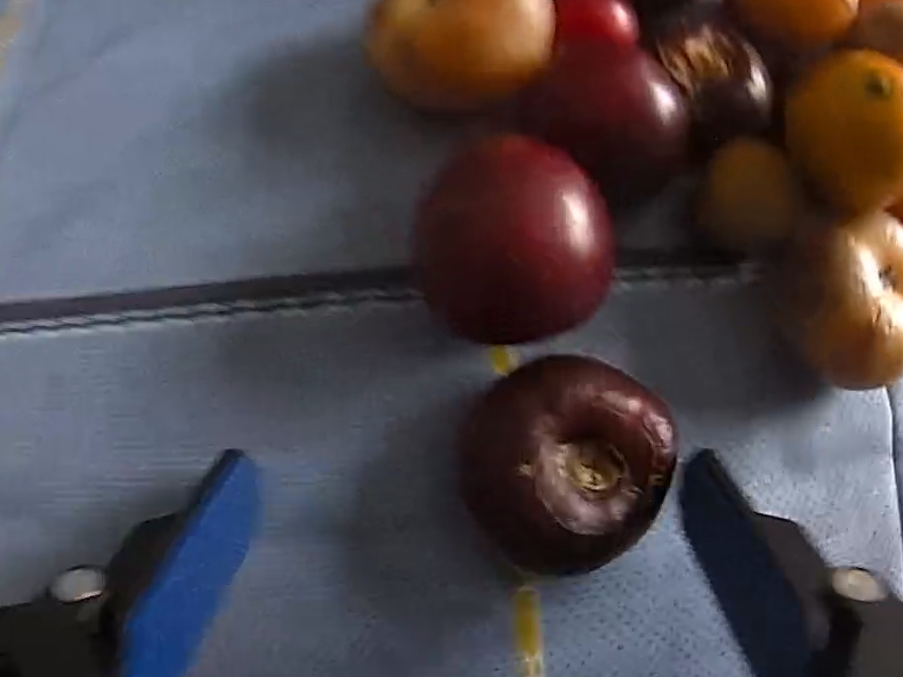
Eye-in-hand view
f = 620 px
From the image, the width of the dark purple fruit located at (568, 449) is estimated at 0.04 metres.
